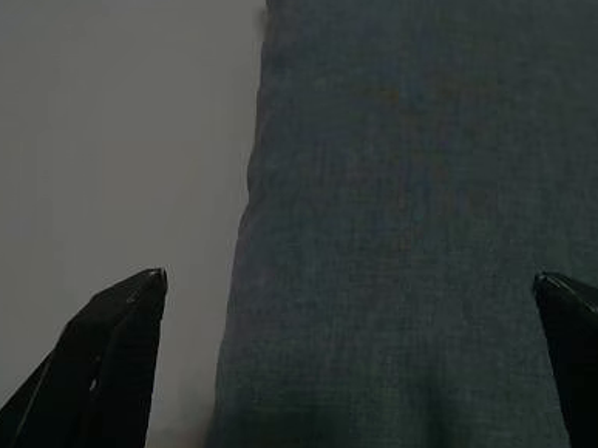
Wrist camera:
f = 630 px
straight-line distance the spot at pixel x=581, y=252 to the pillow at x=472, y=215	4.7 centimetres.
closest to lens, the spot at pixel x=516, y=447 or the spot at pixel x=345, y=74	The spot at pixel x=516, y=447.
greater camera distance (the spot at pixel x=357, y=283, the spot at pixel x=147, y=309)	The spot at pixel x=357, y=283.
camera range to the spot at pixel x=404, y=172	27.5 centimetres.
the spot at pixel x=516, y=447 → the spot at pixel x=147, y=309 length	16.4 centimetres.
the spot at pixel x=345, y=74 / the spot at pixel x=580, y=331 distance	23.0 centimetres.
